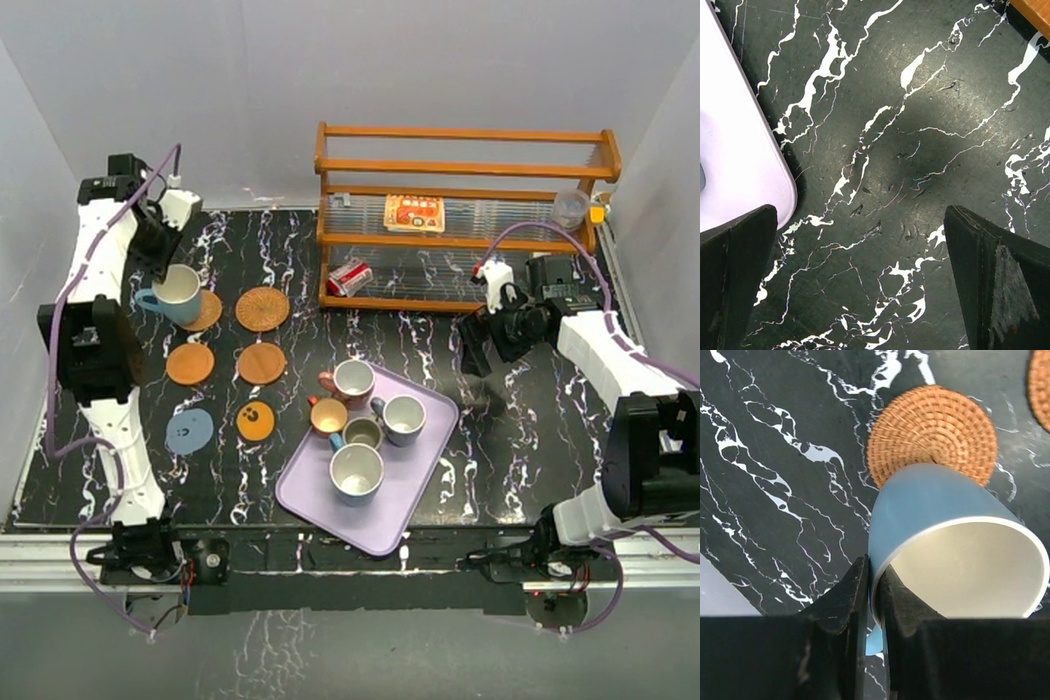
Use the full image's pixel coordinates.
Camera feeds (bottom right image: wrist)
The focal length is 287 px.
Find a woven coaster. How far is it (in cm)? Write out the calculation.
Location: (930, 426)
Endpoints: (869, 437), (996, 434)
Size in the image = √((996 − 869)² + (437 − 434)²) = 127 px
Real size ≈ 9.4 cm
Depth = focal length × real size / size in the image = 287 × 9.4 / 127 = 21.2 cm
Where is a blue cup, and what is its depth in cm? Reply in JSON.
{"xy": [941, 506], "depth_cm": 12.0}
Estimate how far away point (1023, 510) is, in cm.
24.1
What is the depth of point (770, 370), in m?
0.206
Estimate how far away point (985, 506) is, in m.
0.120
